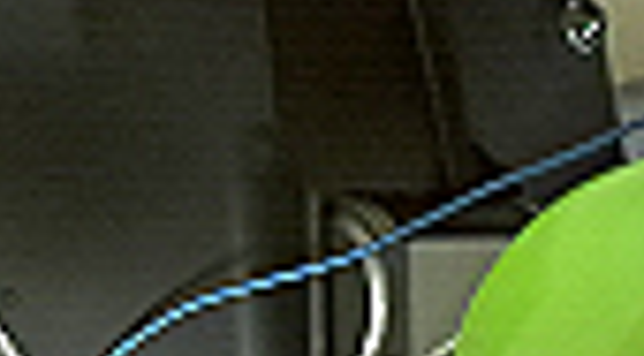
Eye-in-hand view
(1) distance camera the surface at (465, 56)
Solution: 62.4 centimetres
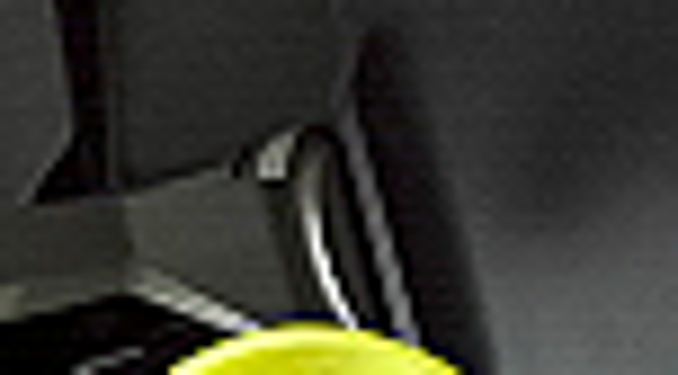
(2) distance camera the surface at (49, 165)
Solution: 53.7 centimetres
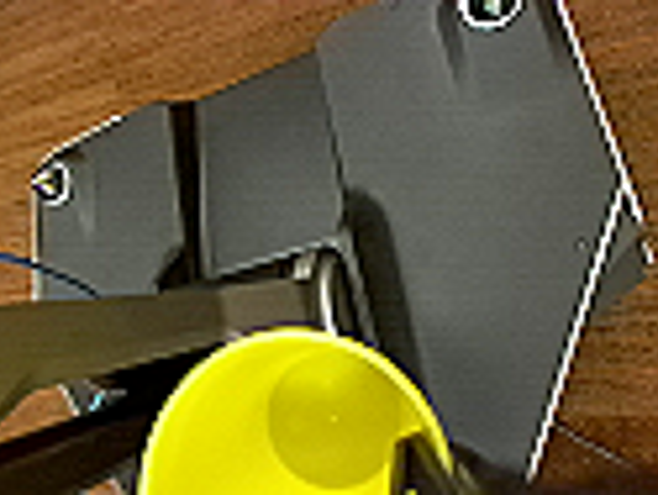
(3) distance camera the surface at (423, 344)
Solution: 39.5 centimetres
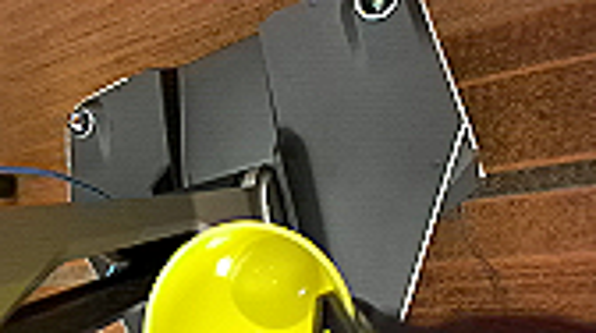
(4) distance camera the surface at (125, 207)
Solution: 22.5 centimetres
